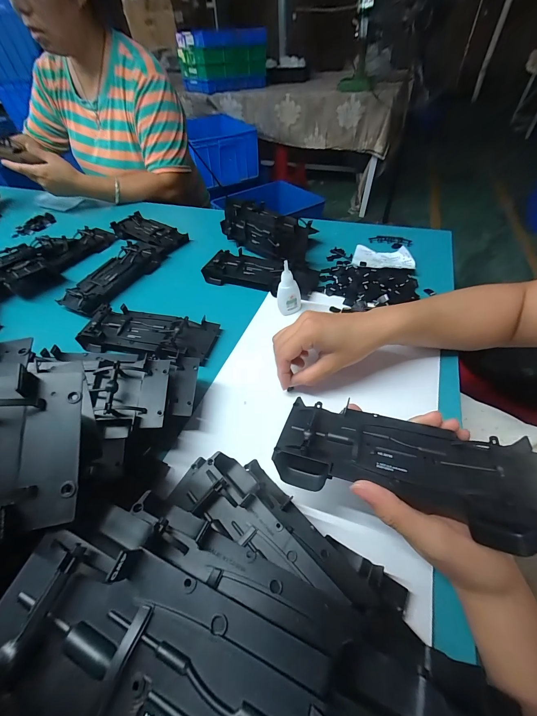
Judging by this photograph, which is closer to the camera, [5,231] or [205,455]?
[205,455]

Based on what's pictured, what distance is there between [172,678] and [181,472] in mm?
193

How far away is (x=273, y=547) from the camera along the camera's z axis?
0.603 feet

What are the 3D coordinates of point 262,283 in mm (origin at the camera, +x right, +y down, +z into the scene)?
(-9, -120, 459)

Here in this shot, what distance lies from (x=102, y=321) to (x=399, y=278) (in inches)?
18.22

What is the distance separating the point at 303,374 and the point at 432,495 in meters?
0.16

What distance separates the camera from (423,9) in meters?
1.21

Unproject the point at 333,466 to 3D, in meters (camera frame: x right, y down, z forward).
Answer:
(0.048, 0.080, 0.210)

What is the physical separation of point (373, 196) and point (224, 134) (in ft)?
4.00

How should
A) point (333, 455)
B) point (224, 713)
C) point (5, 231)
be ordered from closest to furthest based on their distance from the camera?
point (224, 713), point (333, 455), point (5, 231)

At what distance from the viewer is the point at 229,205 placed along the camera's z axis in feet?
1.76

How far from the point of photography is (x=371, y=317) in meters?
0.30

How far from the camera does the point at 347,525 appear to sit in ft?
0.81

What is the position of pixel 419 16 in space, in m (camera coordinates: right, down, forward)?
(0.647, -1.462, 1.222)

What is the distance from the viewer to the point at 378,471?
203mm

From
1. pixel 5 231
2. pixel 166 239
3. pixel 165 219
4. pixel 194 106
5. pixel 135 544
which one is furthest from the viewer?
pixel 194 106

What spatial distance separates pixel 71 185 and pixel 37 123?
35.8cm

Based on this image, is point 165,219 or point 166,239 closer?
point 166,239

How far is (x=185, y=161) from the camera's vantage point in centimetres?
78.4

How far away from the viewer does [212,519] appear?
20.0cm

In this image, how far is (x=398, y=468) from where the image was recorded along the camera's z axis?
0.20m

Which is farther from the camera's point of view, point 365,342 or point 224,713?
point 365,342
